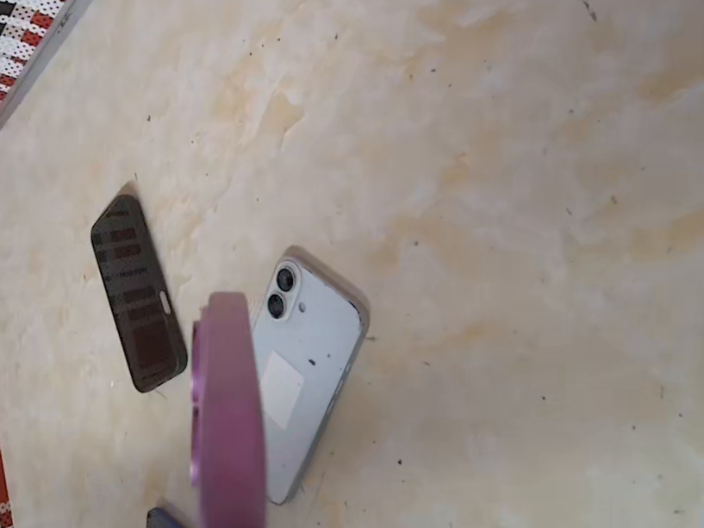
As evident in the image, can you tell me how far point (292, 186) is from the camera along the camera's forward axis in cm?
36.3

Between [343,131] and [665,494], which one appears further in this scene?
[343,131]

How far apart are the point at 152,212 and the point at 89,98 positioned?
139 millimetres

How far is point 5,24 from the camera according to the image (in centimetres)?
55.3

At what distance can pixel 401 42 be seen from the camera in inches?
12.40

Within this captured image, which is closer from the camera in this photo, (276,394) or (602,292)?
(602,292)

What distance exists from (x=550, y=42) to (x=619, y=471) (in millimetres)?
171

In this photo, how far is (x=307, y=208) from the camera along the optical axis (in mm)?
357

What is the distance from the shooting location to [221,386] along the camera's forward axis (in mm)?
74

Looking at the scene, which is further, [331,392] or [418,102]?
[331,392]

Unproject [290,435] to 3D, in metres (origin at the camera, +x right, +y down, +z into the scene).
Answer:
(-0.041, 0.101, 0.369)

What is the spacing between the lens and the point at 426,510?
0.326m

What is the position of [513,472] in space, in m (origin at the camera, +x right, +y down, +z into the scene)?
(0.071, 0.091, 0.299)

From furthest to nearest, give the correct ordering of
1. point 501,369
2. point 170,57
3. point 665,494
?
point 170,57 → point 501,369 → point 665,494

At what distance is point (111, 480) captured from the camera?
1.690 feet

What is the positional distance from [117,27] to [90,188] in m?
0.139

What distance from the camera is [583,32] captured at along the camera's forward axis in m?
0.269

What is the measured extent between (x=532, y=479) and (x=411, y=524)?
0.074 metres

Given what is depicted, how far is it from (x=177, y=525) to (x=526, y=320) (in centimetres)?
32.0

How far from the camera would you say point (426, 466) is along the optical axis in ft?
1.062

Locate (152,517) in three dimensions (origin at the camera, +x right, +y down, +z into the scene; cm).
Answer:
(-16.8, 20.0, 46.3)

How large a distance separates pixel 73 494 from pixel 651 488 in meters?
0.525

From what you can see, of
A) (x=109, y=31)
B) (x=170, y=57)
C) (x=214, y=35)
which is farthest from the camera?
(x=109, y=31)
